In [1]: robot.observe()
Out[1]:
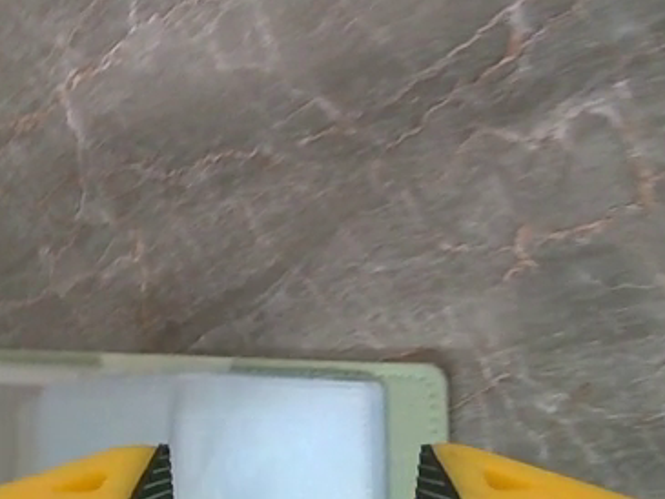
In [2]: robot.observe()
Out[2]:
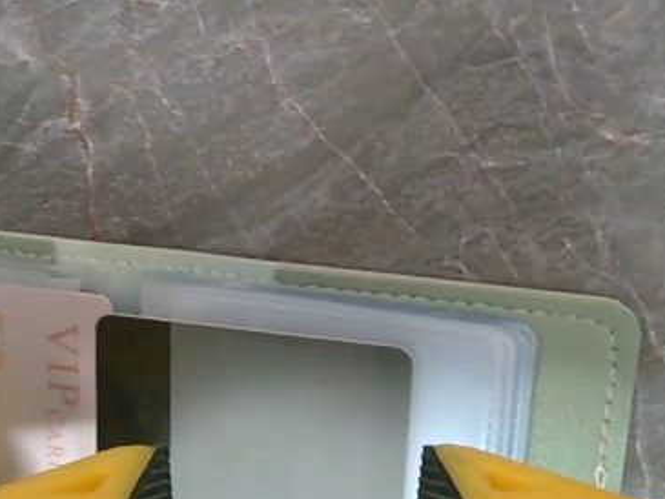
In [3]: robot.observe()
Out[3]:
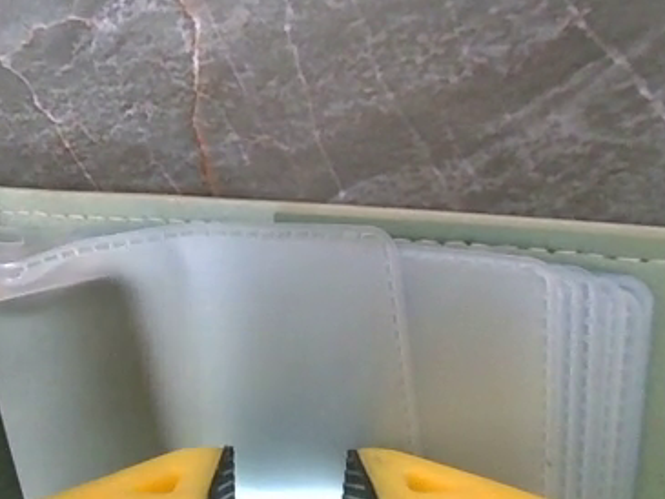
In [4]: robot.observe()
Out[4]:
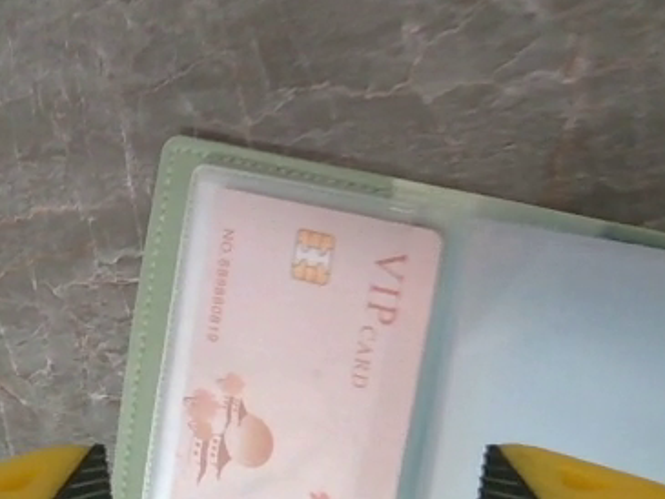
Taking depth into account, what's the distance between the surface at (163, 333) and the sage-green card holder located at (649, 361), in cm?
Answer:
10.9cm
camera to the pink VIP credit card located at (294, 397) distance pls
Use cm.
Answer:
16.4cm
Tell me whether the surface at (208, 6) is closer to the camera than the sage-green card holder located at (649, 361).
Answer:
no
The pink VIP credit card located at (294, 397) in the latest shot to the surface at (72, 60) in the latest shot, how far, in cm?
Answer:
10.5cm
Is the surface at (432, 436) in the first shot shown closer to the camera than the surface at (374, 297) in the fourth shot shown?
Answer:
no
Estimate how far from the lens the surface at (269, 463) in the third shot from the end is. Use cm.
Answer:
12.9cm
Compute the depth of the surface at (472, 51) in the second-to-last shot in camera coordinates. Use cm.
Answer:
7.7cm
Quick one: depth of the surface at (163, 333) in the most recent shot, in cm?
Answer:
17.6cm
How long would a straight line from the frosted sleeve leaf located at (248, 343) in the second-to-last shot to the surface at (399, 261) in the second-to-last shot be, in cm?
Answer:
2.3cm
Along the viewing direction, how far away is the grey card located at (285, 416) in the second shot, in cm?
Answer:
12.7cm
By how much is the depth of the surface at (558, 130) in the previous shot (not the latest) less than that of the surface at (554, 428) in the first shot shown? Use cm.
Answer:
9.4cm
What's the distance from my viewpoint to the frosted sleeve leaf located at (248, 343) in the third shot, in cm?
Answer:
9.2cm
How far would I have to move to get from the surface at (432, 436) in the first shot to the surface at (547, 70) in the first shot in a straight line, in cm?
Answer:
9.5cm
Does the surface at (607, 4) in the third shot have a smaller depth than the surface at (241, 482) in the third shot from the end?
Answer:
yes
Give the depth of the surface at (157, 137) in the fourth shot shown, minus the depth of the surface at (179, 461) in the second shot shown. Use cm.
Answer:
4.4cm
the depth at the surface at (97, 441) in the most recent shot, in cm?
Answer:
19.3cm
